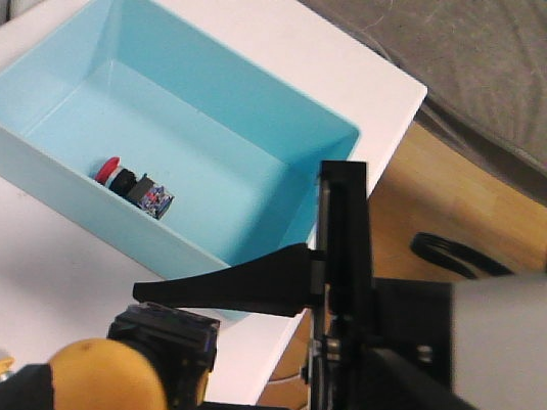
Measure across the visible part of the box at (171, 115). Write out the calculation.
Physical size ≈ 24.3 cm
Edge pixels: (98, 236), (217, 41)
Size in pixels = √((217 - 98)² + (236 - 41)²) = 228 px
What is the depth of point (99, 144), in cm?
55.0
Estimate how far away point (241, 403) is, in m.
0.472
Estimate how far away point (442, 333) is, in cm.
16.9
